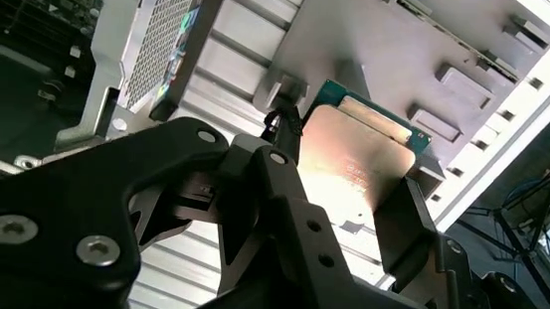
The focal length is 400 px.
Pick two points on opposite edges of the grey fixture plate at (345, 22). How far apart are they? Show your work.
Actual span ~ 21.6 cm
Edges: (303, 3), (498, 106)
Span in the image = sqrt((498 - 303)**2 + (106 - 3)**2) = 221 px
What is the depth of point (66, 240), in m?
0.07
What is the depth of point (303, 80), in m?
0.38
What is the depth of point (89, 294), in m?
0.06
